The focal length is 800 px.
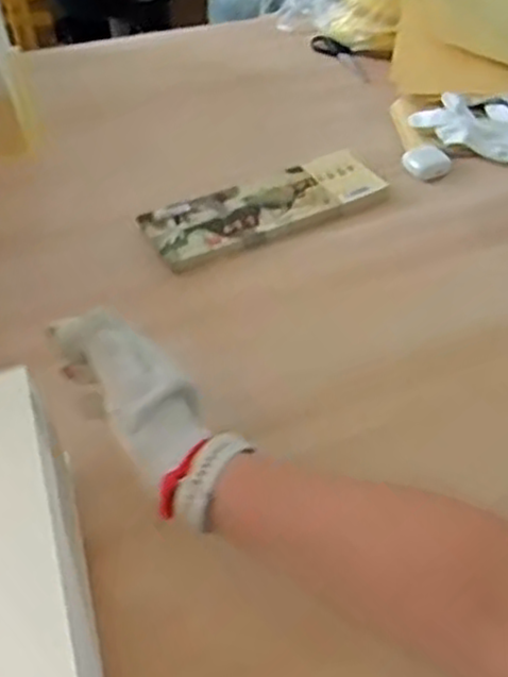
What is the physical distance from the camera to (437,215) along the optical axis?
81.1cm

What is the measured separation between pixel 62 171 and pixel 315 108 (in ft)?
1.184

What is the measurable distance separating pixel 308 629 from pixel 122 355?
21.0 cm

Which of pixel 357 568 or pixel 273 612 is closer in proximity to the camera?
pixel 357 568

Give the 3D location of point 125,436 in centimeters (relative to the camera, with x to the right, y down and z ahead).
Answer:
(-7.9, 5.9, 51.4)

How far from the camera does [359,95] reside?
1069 millimetres

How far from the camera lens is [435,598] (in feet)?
1.380

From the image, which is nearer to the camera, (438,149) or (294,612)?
(294,612)

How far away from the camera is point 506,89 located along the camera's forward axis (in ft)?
3.216

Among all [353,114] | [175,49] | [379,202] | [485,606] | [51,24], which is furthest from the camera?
[51,24]

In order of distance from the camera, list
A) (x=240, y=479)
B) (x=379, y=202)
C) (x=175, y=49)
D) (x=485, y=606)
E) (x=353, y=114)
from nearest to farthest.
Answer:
1. (x=485, y=606)
2. (x=240, y=479)
3. (x=379, y=202)
4. (x=353, y=114)
5. (x=175, y=49)

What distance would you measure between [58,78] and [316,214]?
1.589 feet

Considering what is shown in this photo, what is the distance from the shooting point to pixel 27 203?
950 mm

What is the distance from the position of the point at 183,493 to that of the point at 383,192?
474 millimetres

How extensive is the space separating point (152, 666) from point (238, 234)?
428 mm

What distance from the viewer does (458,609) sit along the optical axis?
41.4 centimetres

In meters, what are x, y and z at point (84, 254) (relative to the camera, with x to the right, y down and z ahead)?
(-0.184, -0.093, 0.883)

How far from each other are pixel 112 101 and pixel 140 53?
0.368 ft

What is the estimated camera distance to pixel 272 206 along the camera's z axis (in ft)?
2.792

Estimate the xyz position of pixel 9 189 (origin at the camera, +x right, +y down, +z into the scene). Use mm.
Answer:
(-292, -179, 964)

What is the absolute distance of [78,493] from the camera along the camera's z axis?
586 millimetres

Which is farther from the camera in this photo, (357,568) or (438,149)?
(438,149)

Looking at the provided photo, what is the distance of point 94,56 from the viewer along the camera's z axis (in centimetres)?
115.6
